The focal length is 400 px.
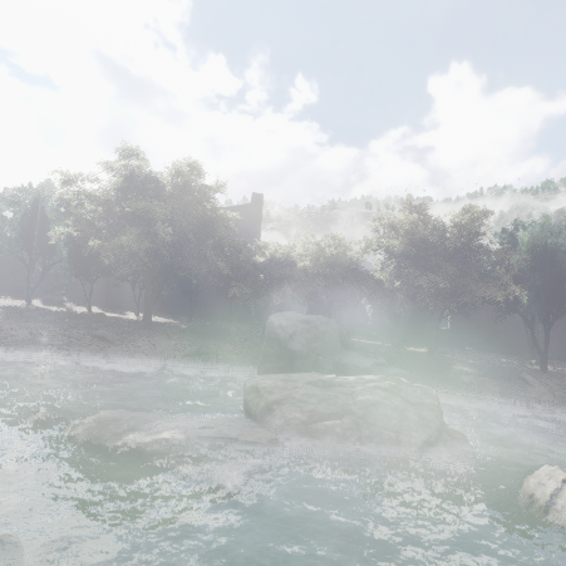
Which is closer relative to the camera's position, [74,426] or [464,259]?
[74,426]

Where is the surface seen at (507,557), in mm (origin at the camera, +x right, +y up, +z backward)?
(6012, -7331, -10334)

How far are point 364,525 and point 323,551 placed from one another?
6.45 ft

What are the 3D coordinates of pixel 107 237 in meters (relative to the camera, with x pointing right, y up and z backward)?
(-11.26, 2.94, -27.43)

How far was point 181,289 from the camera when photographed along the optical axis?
119ft

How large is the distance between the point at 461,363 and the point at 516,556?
66.4 feet

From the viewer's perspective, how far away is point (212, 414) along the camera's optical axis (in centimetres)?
1575

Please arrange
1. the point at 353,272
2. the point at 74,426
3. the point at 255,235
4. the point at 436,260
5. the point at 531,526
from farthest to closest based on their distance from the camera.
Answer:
1. the point at 255,235
2. the point at 353,272
3. the point at 436,260
4. the point at 74,426
5. the point at 531,526

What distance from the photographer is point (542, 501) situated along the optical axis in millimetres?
11800

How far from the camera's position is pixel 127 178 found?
26560 mm

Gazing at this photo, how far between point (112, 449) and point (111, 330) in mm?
14095

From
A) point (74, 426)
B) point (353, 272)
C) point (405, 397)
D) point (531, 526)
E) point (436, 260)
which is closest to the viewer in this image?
point (531, 526)

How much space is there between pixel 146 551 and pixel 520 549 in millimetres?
9834

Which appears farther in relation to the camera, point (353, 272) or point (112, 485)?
point (353, 272)

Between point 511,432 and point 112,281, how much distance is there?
37470 mm

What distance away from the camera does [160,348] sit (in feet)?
83.4

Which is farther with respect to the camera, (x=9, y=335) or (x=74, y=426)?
(x=9, y=335)

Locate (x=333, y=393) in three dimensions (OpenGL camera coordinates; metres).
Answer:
(1.98, -4.20, -15.25)

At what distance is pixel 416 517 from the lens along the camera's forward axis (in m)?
11.7

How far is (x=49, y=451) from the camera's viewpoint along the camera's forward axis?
1421 centimetres

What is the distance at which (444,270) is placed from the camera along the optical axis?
1065 inches

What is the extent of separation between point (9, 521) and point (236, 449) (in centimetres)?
562

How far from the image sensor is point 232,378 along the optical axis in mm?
22709
